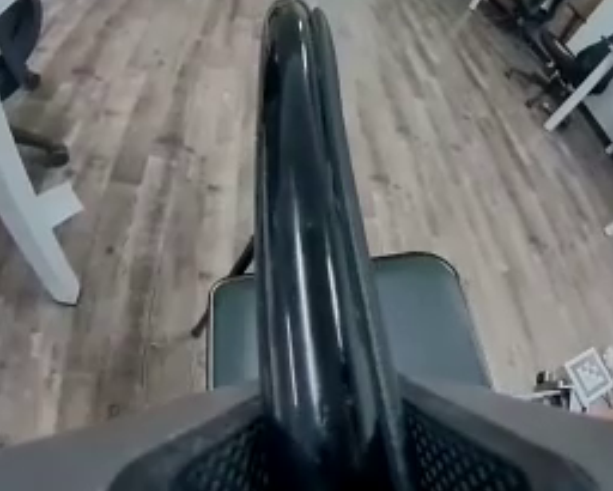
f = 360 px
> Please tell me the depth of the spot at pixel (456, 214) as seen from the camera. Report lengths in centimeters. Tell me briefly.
The spot at pixel (456, 214) sits 142.8 centimeters from the camera.
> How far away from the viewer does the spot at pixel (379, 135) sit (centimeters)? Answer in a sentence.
The distance from the camera to the spot at pixel (379, 135) is 153.2 centimeters.
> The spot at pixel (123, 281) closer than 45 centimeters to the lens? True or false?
false
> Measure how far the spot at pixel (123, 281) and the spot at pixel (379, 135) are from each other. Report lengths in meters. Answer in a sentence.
The spot at pixel (123, 281) and the spot at pixel (379, 135) sit about 1.179 meters from each other.
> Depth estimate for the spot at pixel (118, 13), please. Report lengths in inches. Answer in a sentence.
From where the picture was taken, the spot at pixel (118, 13) is about 55.2 inches away.
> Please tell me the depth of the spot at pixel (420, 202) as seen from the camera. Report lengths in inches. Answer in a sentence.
Seen from the camera, the spot at pixel (420, 202) lies at a depth of 54.9 inches.
